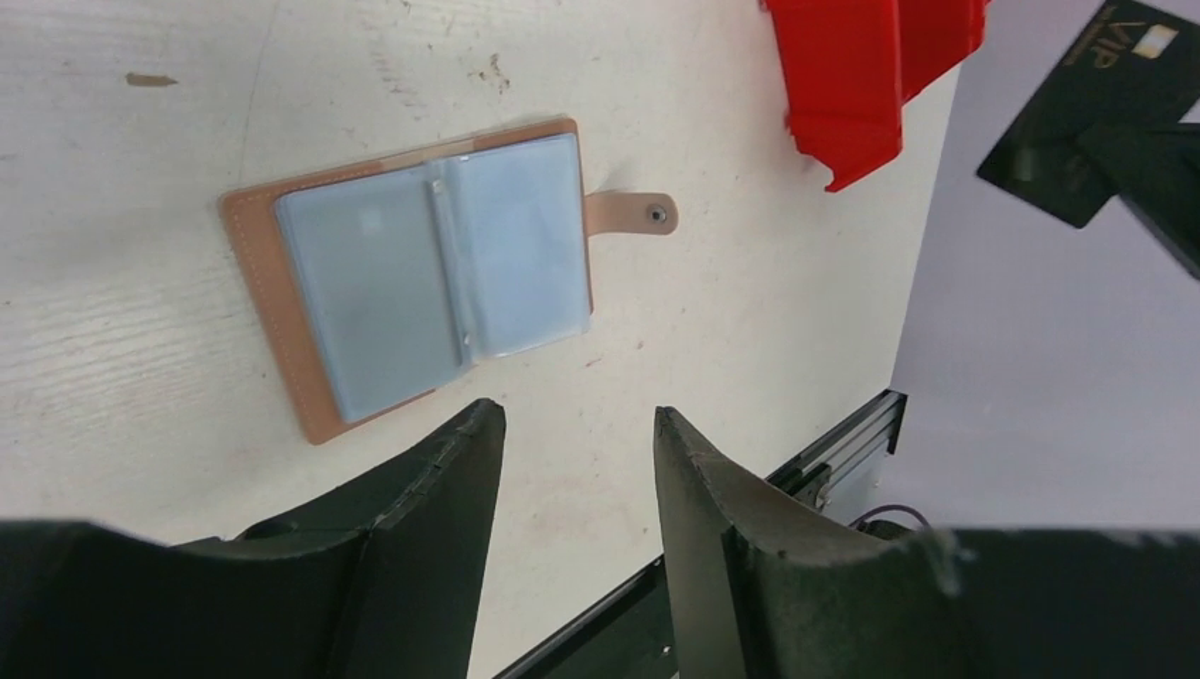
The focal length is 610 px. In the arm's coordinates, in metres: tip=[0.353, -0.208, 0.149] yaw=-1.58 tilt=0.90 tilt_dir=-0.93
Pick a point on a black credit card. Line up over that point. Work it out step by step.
Black credit card: at (1122, 81)
Spot straight below the gripper: (336, 294)
Error right in the image ≈ 0.268 m
Error up in the image ≈ 0.080 m
Image right, in the arm's axes = (cos(yaw), sin(yaw)) = (cos(-1.58), sin(-1.58)) = (-0.009, -1.000)
Image up, in the arm's axes = (-sin(yaw), cos(yaw)) = (1.000, -0.009)
Move = error right · image right + error up · image up = 0.268 · (-0.009, -1.000) + 0.080 · (1.000, -0.009) = (0.078, -0.269) m
New position = tip + move = (0.353, -0.208) + (0.078, -0.269) = (0.431, -0.477) m
Length of the move = √(0.078² + (-0.269)²) = 0.280 m
Lined up before moving (within 0.02 m)? 0.280 ≥ 0.02, so no
